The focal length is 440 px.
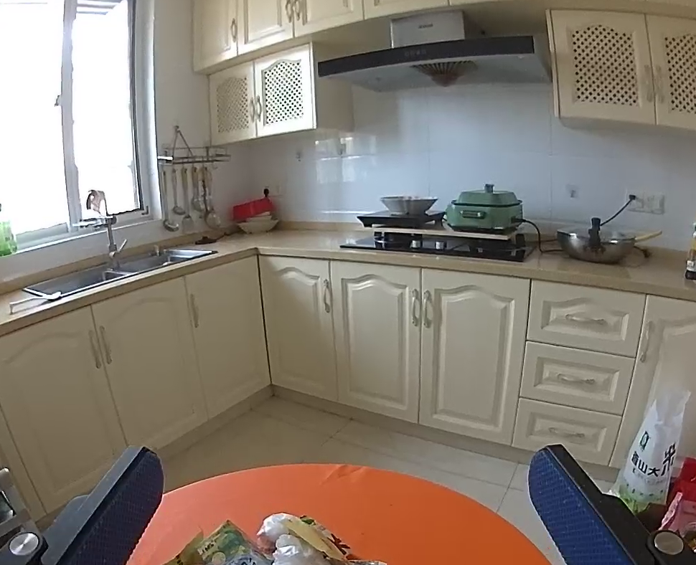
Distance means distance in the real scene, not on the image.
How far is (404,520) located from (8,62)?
7.967 ft

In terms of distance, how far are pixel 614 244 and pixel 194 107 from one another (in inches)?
90.99

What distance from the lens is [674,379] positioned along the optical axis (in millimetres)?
1211

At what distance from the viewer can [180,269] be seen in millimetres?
1747

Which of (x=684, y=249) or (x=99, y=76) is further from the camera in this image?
(x=99, y=76)

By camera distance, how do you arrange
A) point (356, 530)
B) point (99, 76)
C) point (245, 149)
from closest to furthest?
point (356, 530), point (99, 76), point (245, 149)

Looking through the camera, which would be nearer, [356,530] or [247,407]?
[356,530]

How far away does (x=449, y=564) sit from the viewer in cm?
41.9

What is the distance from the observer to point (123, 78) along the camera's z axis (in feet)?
6.903

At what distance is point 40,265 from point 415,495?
1921 mm

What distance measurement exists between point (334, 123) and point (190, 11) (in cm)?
124.4

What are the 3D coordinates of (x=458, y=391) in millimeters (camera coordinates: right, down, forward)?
(447, 437, 1713)

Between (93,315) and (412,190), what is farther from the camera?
(412,190)

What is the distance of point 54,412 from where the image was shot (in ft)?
4.183

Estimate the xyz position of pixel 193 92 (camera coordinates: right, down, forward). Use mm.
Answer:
(-917, -1158, 2381)

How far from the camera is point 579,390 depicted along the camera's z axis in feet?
4.690

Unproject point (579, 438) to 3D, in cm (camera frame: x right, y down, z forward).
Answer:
(89.5, 58.0, 145.6)

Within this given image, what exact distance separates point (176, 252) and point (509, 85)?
180.0 centimetres

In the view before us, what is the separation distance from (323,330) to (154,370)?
2.556 feet

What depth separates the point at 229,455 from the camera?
176.6 centimetres

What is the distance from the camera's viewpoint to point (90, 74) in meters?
1.913

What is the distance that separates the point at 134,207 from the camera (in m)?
2.278

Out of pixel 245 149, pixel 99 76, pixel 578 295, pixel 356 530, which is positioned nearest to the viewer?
pixel 356 530
